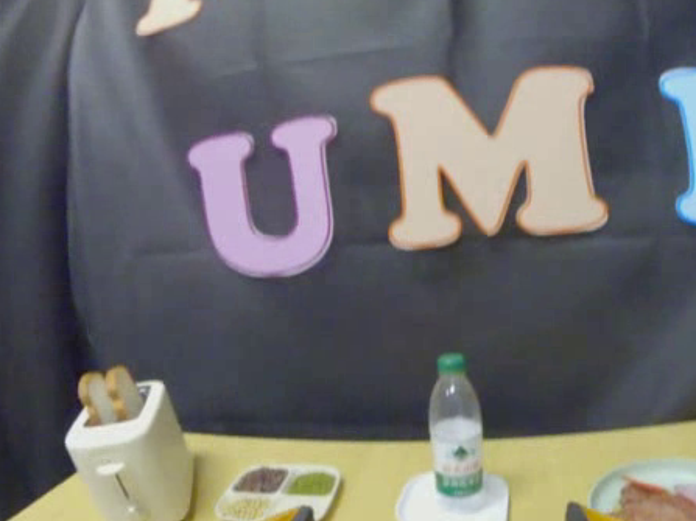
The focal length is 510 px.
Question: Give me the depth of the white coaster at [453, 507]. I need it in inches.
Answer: 21.3

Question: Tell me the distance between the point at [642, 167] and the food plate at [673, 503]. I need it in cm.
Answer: 55.4

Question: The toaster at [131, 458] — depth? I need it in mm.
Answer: 560

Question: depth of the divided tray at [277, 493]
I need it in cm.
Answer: 63.5

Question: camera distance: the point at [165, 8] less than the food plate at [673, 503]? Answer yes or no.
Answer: No.

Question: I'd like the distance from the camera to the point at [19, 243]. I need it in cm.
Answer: 100.8

